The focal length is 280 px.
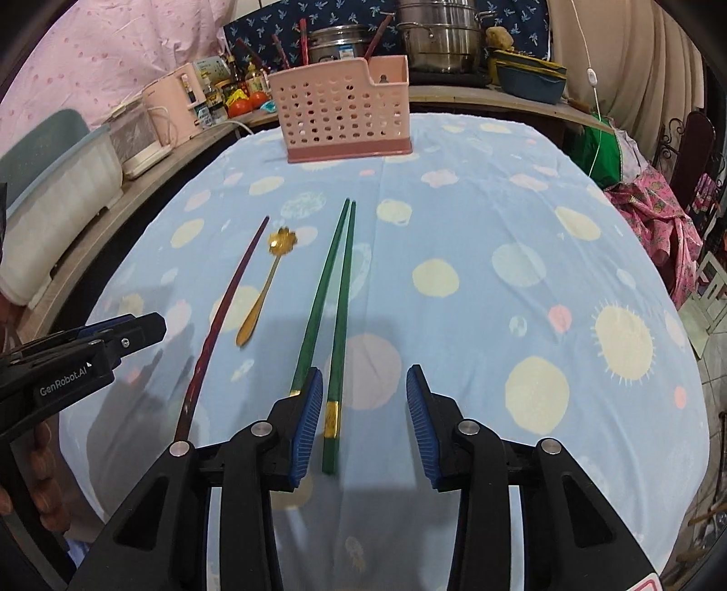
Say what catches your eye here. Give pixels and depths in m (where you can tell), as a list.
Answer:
- green chopsticks (338, 318): 0.187 m
- chair (690, 149)
- holder (345, 114): 0.308 m

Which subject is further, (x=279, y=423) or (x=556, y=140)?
(x=556, y=140)

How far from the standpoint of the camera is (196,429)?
146 mm

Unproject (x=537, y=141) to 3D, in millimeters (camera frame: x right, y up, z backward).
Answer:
(310, 296, -373)

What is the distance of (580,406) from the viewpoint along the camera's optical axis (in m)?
0.124

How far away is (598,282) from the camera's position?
17.3cm

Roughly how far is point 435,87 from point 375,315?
834mm

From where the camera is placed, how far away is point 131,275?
268mm

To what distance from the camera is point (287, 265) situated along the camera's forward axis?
0.745ft

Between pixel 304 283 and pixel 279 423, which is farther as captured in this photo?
pixel 304 283

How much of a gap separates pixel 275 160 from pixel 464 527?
47.2 centimetres

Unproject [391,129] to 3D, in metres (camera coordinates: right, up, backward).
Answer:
(0.035, 0.236, -0.324)

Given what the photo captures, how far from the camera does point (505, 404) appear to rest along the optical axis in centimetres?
13.6

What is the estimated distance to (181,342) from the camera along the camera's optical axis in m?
0.192

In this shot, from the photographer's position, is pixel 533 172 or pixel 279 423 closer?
pixel 279 423

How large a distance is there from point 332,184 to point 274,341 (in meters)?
0.203

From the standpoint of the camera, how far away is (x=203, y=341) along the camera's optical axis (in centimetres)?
18.9

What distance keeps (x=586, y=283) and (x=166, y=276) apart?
40.1 cm
